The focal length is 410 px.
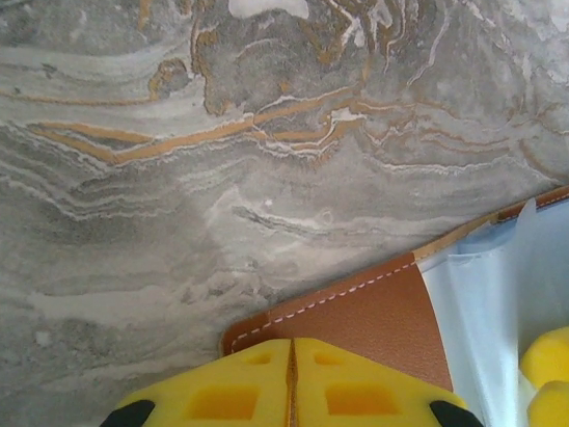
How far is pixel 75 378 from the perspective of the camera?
0.079m

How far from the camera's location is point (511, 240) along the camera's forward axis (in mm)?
139

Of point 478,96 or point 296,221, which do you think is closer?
point 296,221

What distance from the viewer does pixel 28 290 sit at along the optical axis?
2.95 inches

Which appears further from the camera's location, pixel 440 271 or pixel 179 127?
pixel 440 271

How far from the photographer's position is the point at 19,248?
0.074 metres

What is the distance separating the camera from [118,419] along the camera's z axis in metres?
0.059

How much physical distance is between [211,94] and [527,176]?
0.394 ft

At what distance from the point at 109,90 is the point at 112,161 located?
0.014 m

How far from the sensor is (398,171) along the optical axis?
0.117m

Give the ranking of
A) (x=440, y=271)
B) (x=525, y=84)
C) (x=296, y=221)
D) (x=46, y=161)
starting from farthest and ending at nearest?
(x=525, y=84) > (x=440, y=271) > (x=296, y=221) > (x=46, y=161)

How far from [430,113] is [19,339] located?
0.385 ft

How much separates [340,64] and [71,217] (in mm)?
74

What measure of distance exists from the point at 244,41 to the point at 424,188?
0.067m

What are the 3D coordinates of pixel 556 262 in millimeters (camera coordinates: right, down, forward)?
(104, 19, 154)

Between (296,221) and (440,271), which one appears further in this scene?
(440,271)

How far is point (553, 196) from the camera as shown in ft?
0.497

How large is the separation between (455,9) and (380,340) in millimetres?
105

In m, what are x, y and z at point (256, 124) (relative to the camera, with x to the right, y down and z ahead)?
(-0.006, -0.021, 0.096)

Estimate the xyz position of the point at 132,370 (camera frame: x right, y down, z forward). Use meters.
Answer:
(-0.031, 0.032, 0.084)

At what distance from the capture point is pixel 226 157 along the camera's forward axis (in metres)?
0.093

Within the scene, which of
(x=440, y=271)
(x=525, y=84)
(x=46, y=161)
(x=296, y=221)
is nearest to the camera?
(x=46, y=161)

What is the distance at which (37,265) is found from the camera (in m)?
0.076
